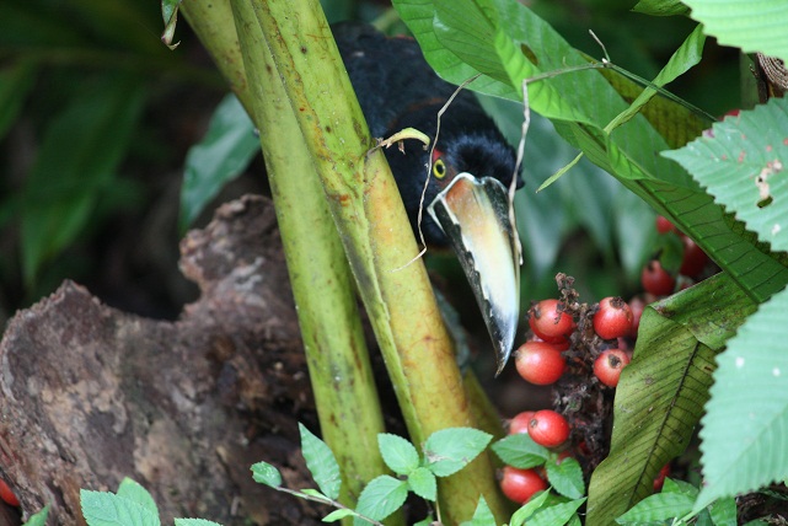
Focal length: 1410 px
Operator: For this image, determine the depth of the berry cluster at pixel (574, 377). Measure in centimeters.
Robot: about 82 cm
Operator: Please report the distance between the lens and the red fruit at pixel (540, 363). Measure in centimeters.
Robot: about 80 cm
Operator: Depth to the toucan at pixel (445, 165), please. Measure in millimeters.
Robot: about 1006 mm
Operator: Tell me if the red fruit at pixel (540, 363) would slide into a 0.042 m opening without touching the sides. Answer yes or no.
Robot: yes
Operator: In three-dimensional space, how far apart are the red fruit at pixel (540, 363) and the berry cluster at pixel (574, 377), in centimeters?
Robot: about 3 cm
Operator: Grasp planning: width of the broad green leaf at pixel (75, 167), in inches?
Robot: about 3 in
